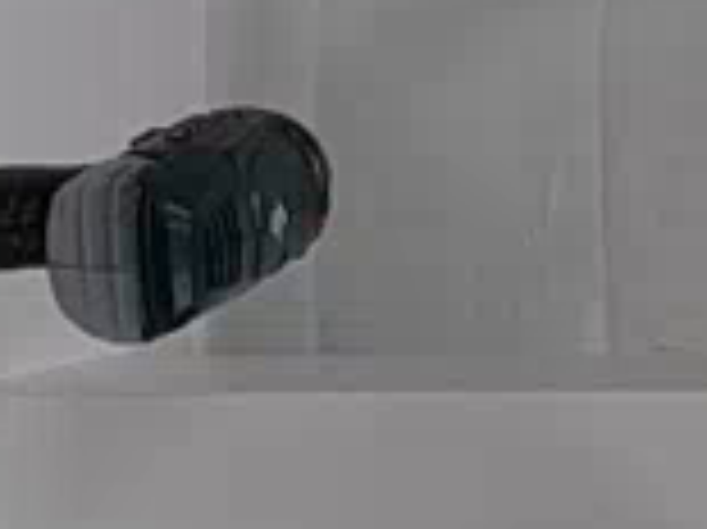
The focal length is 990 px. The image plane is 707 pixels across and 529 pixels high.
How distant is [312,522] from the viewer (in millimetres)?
397

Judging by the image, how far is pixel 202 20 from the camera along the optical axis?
3.284ft

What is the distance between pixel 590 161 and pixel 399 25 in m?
0.23

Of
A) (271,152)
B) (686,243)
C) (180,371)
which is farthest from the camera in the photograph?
(686,243)

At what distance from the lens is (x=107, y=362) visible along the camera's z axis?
0.60 meters

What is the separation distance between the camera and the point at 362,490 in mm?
397

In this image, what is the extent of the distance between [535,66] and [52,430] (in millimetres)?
706

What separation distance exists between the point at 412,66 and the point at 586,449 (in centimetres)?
65.3

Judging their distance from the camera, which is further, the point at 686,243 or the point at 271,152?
the point at 686,243

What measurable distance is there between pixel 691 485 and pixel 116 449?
0.757 ft

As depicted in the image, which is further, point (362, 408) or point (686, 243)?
point (686, 243)

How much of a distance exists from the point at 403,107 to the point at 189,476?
0.64 meters

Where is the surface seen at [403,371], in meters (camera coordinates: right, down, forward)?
(0.026, 0.057, 0.526)

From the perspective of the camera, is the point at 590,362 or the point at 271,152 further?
the point at 590,362

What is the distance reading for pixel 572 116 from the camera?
3.210 ft

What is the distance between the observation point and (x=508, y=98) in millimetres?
981

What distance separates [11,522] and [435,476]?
0.579 feet

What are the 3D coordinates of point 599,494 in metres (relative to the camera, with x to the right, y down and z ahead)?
(0.097, 0.091, 0.392)

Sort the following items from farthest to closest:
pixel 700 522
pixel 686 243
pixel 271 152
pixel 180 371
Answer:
pixel 686 243 > pixel 180 371 > pixel 700 522 > pixel 271 152

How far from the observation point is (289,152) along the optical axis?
0.920 feet

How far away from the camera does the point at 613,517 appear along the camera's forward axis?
15.39 inches

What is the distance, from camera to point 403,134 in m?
0.98

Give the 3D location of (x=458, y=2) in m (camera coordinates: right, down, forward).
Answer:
(0.104, -0.262, 0.990)
